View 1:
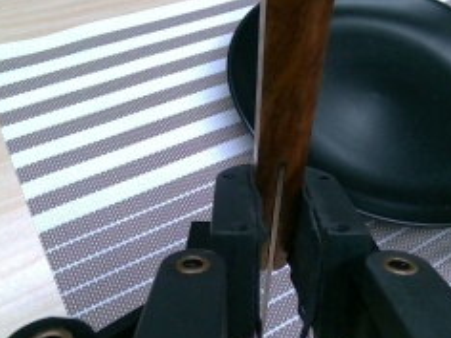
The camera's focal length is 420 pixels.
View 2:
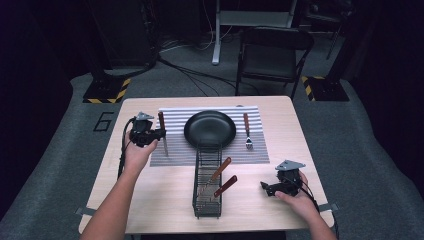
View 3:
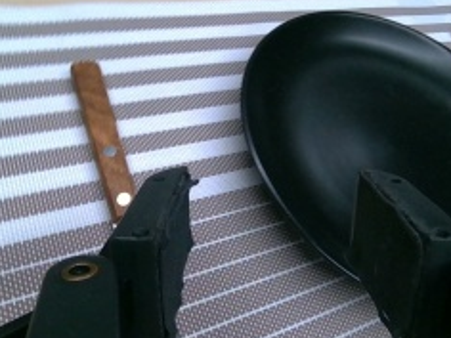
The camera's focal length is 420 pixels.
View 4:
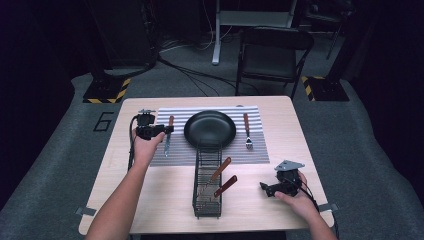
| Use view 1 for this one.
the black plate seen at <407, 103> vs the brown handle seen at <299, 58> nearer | The brown handle. |
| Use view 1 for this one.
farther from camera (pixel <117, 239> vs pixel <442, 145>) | Pixel <442, 145>. |
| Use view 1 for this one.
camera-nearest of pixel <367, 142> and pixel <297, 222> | Pixel <297, 222>. |
